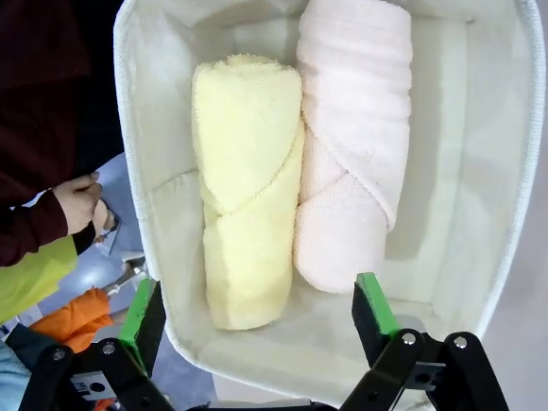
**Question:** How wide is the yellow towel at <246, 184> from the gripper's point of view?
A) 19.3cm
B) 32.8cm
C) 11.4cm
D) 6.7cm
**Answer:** D)

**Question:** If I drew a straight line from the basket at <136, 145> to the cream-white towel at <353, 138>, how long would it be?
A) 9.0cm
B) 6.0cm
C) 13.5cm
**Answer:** C)

